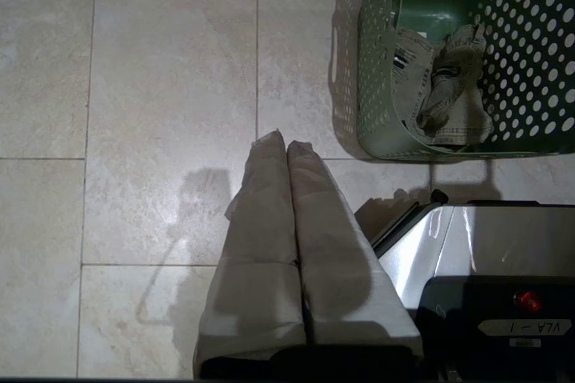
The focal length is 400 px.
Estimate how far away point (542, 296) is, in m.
0.53
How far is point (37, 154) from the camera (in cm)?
83.3
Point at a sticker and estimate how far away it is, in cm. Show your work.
Position in the image: (498, 327)
Edge pixels: (478, 327), (570, 327)
Apparent span = 570 - 478 = 92 px
Actual span ≈ 12.3 cm
Distance = focal length * actual span / apparent span = 400 * 12.3 / 92 = 53.5 cm
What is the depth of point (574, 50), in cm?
54.1
